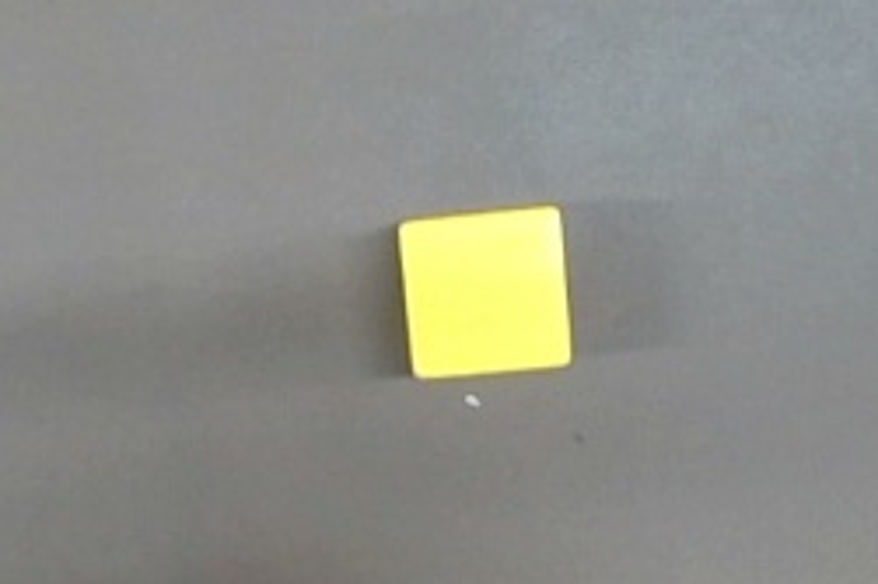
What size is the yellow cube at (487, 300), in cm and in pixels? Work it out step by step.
Actual size: about 4.8 cm
Edge pixels: (479, 215), (494, 372)
Size in the image = sqrt((494 - 479)^2 + (372 - 215)^2) = 158 px
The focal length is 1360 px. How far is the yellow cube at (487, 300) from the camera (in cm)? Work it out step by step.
Distance from the camera = focal length * actual size / size in the image = 1360 * 4.8 / 158 = 41.3 cm
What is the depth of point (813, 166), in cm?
44.8
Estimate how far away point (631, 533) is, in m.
0.478
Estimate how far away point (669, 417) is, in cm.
46.8
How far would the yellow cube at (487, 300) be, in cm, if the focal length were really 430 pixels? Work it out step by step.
Distance from the camera = focal length * actual size / size in the image = 430 * 4.8 / 158 = 13.1 cm
